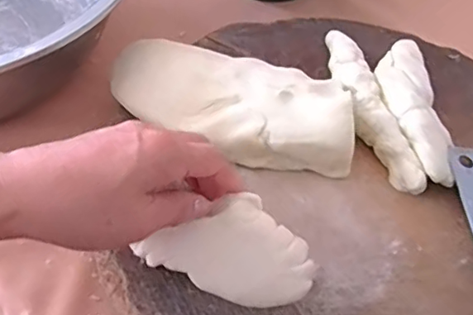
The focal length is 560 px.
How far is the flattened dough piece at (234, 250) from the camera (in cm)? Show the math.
Endpoints: (130, 247), (309, 248)
Real size: about 10.1 cm
Size in pixels = sqrt((309 - 130)^2 + (248 - 247)^2) = 179 px
Distance from the camera = focal length * real size / size in pixels = 560 * 10.1 / 179 = 31.6 cm
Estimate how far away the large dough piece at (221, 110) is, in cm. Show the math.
Endpoints: (110, 78), (354, 139)
Real size: about 18.0 cm
Size in pixels = sqrt((354 - 110)^2 + (139 - 78)^2) = 252 px
Distance from the camera = focal length * real size / size in pixels = 560 * 18.0 / 252 = 40.0 cm
